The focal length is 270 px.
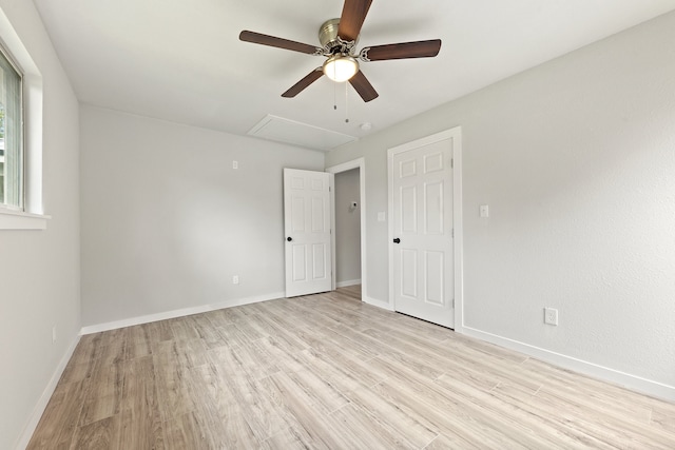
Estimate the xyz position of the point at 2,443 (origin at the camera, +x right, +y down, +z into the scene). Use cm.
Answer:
(-148, 97, 121)

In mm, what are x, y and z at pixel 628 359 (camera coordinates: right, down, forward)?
(1987, 923, 1871)

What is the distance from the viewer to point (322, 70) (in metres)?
1.88

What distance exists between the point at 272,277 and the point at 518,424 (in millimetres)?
3354

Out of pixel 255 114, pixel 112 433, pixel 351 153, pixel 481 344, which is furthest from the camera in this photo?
pixel 351 153

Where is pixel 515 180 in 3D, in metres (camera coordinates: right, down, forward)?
(1.57, -0.39, 2.41)

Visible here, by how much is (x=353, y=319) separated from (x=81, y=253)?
3.03m

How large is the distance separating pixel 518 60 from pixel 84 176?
429 centimetres

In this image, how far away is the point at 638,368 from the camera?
1.83m

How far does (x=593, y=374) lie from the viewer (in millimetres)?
2004

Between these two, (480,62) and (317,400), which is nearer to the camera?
(317,400)

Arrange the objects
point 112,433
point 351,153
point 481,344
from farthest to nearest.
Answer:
point 351,153, point 481,344, point 112,433

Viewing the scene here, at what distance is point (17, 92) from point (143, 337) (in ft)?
7.46

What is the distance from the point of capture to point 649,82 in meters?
1.79

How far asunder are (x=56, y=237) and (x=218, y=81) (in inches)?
70.3

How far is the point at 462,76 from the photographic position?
2.41 m

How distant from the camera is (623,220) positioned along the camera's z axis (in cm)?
189

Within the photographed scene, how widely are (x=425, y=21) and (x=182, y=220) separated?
331 cm

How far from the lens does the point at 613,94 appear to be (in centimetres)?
192

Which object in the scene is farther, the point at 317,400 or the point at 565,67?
the point at 565,67

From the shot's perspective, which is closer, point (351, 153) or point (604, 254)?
point (604, 254)

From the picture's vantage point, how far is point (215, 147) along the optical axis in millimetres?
3732

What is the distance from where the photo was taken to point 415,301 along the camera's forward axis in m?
3.31
